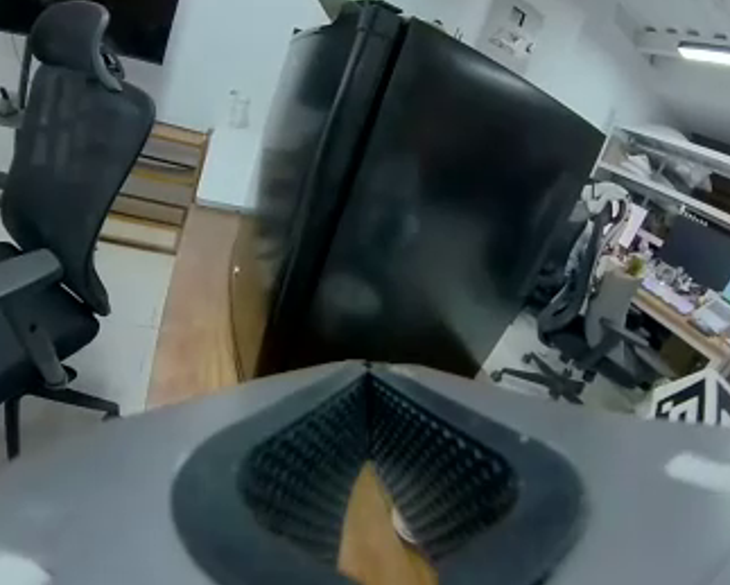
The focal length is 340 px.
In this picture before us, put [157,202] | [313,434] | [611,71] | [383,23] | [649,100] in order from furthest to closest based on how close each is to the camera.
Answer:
1. [649,100]
2. [611,71]
3. [157,202]
4. [383,23]
5. [313,434]

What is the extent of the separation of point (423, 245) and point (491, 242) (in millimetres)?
101

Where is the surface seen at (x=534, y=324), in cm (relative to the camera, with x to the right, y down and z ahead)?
(133.9, 29.2, 264.2)

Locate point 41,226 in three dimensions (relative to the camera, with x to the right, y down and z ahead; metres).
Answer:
(-0.819, -0.116, 0.663)

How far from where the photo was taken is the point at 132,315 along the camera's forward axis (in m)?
1.363

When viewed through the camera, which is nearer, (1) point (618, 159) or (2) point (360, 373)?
(2) point (360, 373)

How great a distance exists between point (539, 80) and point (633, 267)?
1484 millimetres

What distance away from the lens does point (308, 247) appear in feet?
1.059

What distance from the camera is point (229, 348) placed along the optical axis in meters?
0.518

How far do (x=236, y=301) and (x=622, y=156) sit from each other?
3.869 meters

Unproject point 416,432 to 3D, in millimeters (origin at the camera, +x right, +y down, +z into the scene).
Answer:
(15, 40, 98)

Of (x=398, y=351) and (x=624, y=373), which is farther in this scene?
(x=624, y=373)

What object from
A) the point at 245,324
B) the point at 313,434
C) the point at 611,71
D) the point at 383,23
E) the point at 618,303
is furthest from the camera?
the point at 611,71

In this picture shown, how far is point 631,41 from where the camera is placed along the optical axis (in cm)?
217.1

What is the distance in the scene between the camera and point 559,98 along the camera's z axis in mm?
2175

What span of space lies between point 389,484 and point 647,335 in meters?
3.548

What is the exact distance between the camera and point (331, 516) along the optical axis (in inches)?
4.23

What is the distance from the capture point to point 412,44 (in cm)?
23.2

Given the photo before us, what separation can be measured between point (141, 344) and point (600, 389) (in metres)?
2.707

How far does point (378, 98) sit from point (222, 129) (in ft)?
5.218

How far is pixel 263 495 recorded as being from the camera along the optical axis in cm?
7.7

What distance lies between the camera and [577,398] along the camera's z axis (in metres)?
1.852

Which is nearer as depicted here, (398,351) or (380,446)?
(380,446)
